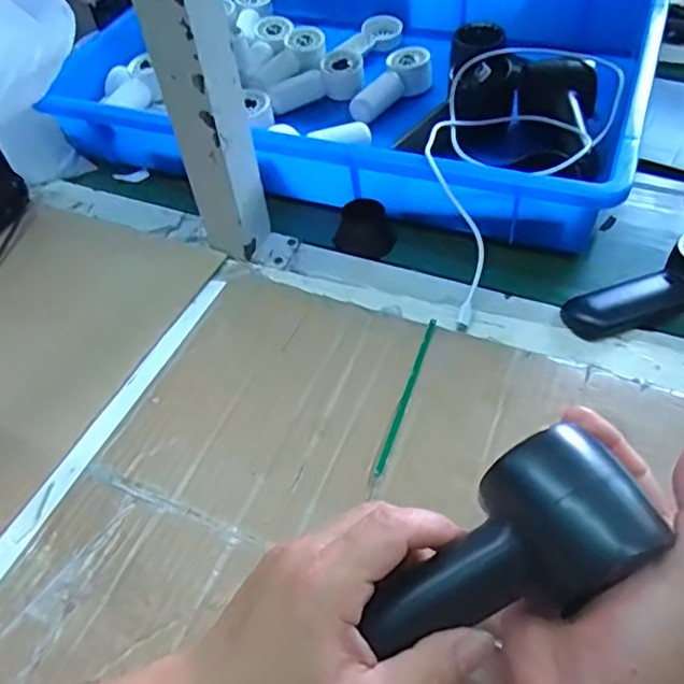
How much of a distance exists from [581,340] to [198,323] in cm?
28.7

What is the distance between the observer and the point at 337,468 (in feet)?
1.271

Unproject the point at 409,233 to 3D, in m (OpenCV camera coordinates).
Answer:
(0.059, -0.095, 0.535)

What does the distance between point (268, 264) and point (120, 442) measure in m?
0.190

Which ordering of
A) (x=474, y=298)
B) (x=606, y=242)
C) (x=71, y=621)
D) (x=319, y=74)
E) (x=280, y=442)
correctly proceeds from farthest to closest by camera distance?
(x=319, y=74) > (x=606, y=242) > (x=474, y=298) > (x=280, y=442) > (x=71, y=621)

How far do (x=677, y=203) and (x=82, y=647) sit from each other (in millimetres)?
561

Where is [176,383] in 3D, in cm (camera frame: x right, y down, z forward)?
(-11.9, 3.0, 43.8)

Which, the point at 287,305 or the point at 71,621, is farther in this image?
the point at 287,305

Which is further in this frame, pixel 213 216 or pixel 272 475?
pixel 213 216

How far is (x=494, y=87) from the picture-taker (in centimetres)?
57.1

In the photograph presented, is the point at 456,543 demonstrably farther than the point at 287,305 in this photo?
No

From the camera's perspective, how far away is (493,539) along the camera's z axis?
10.23 inches

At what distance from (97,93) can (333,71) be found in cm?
26.0

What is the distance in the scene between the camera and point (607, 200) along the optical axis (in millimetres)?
450

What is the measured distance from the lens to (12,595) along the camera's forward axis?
1.156 ft

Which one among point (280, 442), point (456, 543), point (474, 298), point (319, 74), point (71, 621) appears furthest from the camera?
point (319, 74)

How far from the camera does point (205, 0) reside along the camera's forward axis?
1.237 feet

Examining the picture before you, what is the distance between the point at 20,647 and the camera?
33.4cm

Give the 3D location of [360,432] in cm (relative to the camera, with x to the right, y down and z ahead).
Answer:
(1.2, 6.0, 40.0)

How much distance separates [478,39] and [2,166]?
0.510 metres

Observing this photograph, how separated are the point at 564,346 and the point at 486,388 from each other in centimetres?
6.8

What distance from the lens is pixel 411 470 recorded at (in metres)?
0.380

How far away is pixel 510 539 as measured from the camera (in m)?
0.253
